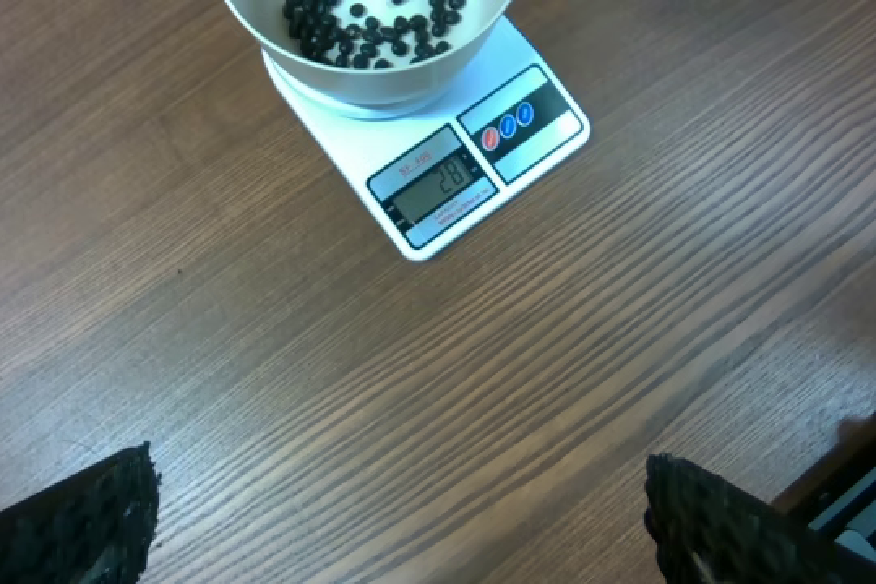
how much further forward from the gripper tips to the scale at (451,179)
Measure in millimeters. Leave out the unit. 260
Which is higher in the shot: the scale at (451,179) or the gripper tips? the scale at (451,179)
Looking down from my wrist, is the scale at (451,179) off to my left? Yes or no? no
